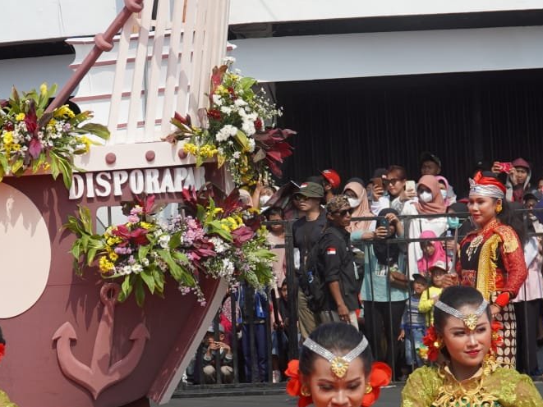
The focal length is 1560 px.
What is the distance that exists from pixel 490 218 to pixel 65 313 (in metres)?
3.27

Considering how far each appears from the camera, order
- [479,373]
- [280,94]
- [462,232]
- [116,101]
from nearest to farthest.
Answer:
[479,373]
[116,101]
[462,232]
[280,94]

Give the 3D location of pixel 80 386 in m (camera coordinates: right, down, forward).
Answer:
(-1.36, 1.31, 11.04)

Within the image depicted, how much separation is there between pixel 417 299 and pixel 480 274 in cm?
451

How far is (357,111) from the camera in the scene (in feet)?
64.2

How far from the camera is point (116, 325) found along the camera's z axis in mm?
11102

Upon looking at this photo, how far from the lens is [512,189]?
48.9 feet

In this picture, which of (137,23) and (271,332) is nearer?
(137,23)

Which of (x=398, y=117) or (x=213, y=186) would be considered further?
(x=398, y=117)

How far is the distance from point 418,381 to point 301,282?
759 cm

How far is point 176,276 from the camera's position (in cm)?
1088

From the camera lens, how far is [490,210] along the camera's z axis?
927 centimetres

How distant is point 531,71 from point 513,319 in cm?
1033

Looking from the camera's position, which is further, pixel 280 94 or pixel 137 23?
pixel 280 94

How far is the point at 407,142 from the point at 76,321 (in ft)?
30.3

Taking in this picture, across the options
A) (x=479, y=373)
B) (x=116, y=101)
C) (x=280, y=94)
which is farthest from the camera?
(x=280, y=94)

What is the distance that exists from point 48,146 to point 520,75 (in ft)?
32.7

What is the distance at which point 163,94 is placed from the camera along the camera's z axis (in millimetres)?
11197

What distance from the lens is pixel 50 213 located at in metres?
11.0

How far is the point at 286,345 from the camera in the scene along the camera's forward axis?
572 inches

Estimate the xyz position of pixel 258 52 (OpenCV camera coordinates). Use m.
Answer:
(-0.15, -1.75, 18.20)

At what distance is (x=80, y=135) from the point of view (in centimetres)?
1094

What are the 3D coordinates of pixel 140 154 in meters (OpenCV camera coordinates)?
(-0.92, -0.34, 10.98)
